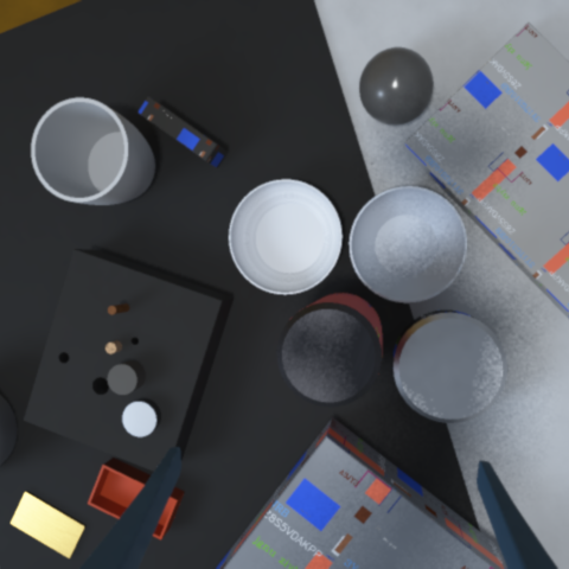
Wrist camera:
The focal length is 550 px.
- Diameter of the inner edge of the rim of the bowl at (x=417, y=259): 8.6 centimeters
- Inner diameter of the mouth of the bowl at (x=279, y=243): 8.8 centimeters
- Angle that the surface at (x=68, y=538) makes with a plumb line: 90°
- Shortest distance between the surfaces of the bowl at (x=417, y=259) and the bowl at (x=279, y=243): 0.6 centimeters
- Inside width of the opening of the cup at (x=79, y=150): 7.1 centimeters
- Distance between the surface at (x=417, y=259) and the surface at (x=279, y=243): 11.5 centimeters
